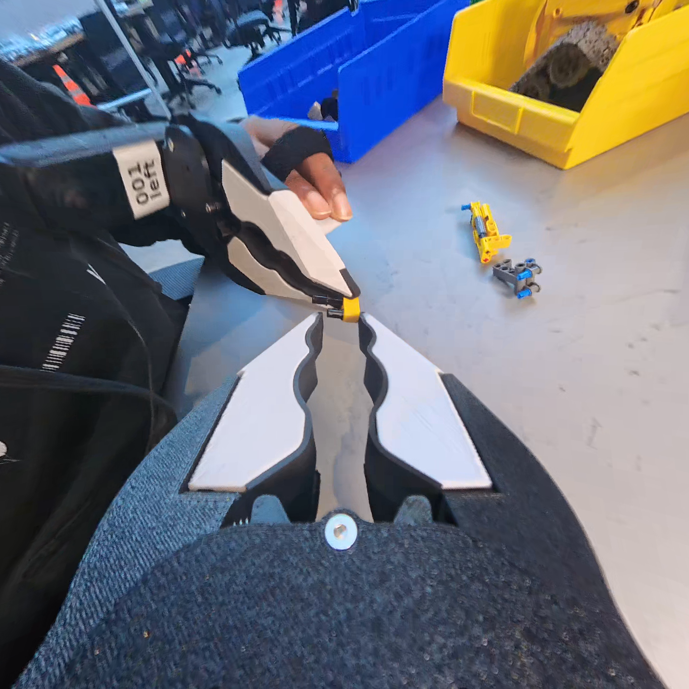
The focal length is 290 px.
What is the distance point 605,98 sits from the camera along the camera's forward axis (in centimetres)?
24.1

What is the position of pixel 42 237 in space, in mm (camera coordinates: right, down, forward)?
(-195, -69, 187)

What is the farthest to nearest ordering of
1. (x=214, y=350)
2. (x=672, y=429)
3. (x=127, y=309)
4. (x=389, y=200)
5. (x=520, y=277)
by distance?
1. (x=389, y=200)
2. (x=214, y=350)
3. (x=127, y=309)
4. (x=520, y=277)
5. (x=672, y=429)

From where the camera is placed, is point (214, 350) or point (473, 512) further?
point (214, 350)

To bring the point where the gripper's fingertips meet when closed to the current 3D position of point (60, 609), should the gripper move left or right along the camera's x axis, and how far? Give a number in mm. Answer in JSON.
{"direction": "left", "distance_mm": 164}

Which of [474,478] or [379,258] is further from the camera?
[379,258]

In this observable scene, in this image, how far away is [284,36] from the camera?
12.271 feet

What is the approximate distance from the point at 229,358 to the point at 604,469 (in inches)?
10.73

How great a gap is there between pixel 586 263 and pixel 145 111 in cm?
386.8

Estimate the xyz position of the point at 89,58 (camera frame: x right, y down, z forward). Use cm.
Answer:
(-212.0, -237.6, 240.0)

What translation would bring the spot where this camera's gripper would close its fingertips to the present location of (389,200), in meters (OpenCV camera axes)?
(0.053, -0.155, 0.187)

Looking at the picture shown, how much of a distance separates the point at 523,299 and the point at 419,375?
0.179 m

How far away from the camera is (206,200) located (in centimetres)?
17.6

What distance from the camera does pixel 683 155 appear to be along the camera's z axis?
26.8cm

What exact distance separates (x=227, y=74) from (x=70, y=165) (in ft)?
17.162

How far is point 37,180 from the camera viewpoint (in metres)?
0.136

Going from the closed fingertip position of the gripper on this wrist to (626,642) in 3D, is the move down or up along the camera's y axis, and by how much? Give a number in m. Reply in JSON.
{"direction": "down", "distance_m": 0.059}

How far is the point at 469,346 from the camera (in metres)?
0.214

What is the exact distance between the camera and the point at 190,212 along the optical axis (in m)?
0.196

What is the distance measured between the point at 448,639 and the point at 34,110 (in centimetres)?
40.1

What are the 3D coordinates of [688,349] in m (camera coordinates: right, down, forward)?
(0.212, 0.003, 0.178)

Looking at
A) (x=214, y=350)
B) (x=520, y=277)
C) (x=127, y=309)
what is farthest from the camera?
(x=214, y=350)

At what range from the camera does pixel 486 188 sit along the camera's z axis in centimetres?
31.0

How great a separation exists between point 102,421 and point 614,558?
0.298 meters

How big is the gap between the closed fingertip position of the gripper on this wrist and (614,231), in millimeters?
254

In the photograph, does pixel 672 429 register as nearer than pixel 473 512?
No

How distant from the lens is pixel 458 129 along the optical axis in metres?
0.391
